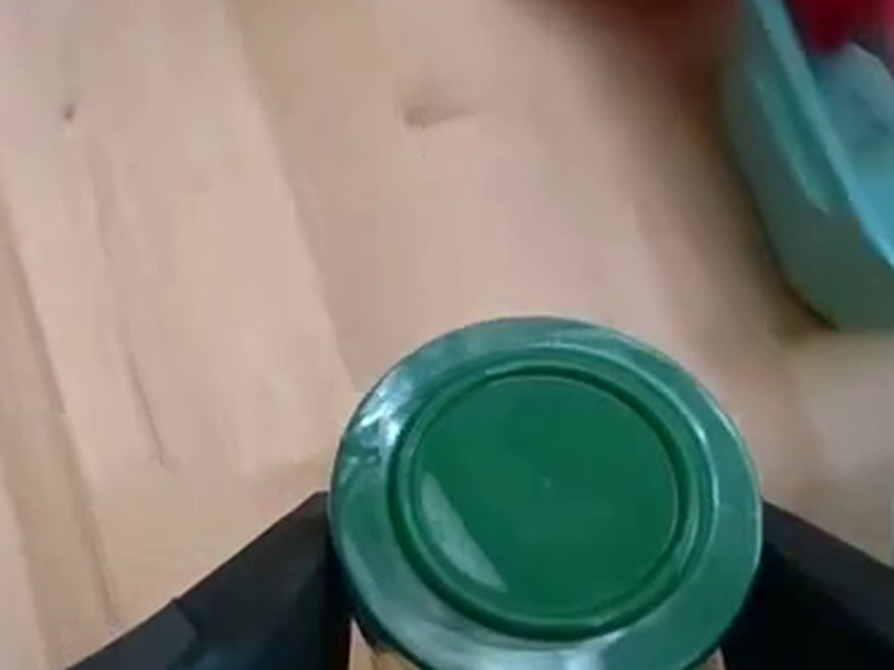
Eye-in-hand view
- Euclidean distance to the green-lidded jar seen at column 543, row 529 from fingertips: 2cm
